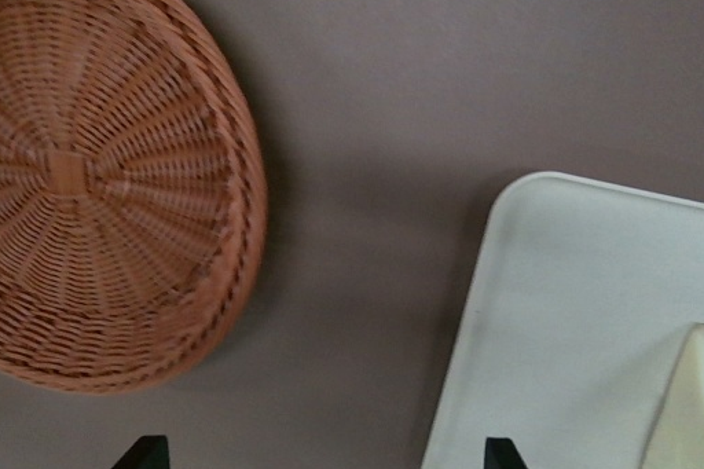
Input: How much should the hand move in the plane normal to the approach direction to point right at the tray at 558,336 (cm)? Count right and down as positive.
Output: +14.1, +2.4
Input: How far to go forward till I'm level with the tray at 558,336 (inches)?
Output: 7.7
